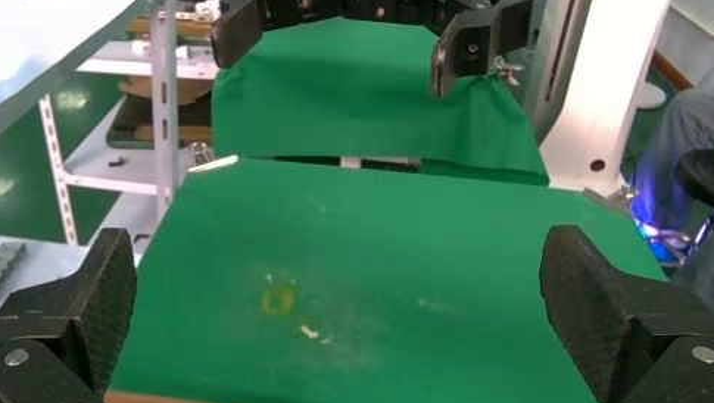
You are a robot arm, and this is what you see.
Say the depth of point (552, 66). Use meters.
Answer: The depth is 1.90m.
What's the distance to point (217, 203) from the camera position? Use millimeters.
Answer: Looks like 809mm.
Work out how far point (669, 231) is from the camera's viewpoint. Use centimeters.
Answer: 216cm, roughly.
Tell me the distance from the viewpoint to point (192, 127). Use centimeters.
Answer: I'd say 192cm.
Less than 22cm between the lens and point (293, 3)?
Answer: No.
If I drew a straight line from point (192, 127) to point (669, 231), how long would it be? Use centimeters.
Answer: My estimate is 155cm.
